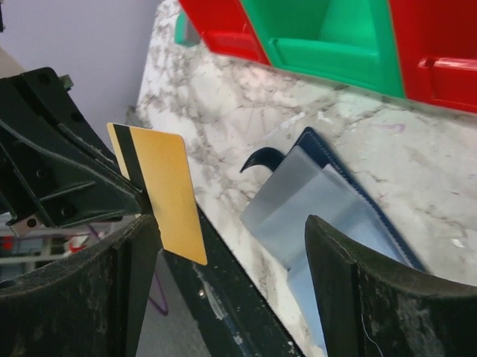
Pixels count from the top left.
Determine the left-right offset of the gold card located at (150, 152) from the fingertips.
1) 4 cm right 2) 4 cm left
2
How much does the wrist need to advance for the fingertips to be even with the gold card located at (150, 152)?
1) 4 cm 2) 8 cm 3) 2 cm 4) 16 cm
1
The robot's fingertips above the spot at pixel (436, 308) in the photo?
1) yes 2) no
1
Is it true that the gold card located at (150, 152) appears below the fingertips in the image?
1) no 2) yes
1
